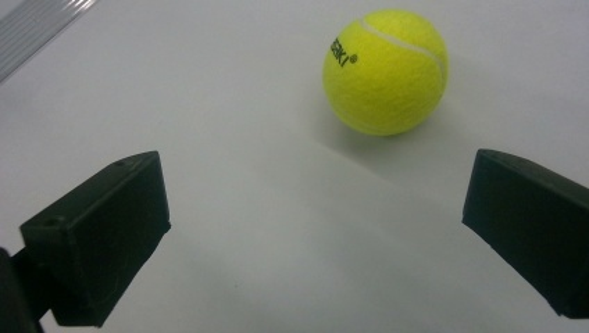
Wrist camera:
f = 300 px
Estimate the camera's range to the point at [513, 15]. ~20.7 centimeters.
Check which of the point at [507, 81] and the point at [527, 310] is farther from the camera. The point at [507, 81].
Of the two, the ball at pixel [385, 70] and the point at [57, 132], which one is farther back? The point at [57, 132].
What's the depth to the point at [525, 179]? ~6.9 centimeters.
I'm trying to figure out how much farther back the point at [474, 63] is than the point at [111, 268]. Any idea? ~13.4 centimeters.
